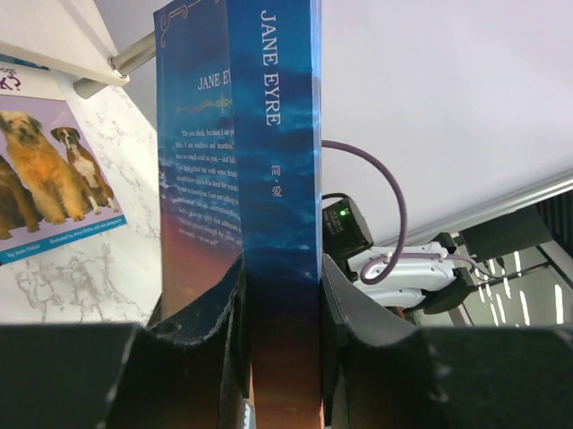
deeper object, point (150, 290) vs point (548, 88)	point (548, 88)
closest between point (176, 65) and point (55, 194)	point (176, 65)
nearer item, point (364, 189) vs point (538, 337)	point (538, 337)
